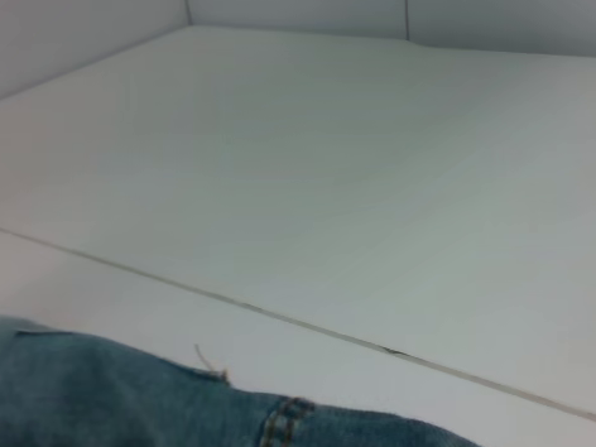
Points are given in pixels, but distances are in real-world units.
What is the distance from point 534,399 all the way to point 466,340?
2.48 inches

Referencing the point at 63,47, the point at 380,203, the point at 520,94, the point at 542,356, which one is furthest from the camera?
the point at 63,47

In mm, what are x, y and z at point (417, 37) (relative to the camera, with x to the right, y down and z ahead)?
(157, -246, 1004)

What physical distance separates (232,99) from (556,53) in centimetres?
39.3

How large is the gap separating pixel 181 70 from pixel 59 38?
162 millimetres

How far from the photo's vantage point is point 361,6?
102.6 cm

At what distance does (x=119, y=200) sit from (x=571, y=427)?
17.95 inches

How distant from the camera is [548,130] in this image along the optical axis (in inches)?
28.77

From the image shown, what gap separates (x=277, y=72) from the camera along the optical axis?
38.99 inches

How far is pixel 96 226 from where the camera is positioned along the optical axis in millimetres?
667

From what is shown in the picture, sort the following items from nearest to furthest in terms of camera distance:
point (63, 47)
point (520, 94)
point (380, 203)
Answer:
point (380, 203) → point (520, 94) → point (63, 47)

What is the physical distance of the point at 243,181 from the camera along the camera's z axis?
0.712m

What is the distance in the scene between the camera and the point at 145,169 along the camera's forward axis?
765 millimetres

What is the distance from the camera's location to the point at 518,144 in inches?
27.94

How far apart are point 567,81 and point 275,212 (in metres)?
0.397

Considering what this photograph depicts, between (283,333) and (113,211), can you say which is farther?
(113,211)

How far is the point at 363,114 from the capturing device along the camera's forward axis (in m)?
0.826

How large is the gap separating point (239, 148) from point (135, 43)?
43.3 cm

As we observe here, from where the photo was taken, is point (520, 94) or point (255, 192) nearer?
point (255, 192)

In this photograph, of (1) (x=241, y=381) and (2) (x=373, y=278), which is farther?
(2) (x=373, y=278)

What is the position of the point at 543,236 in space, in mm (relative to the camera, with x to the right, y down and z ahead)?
(181, 10, 561)

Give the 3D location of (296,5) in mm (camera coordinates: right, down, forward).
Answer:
(-3, -308, 1082)

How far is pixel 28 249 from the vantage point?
2.123ft
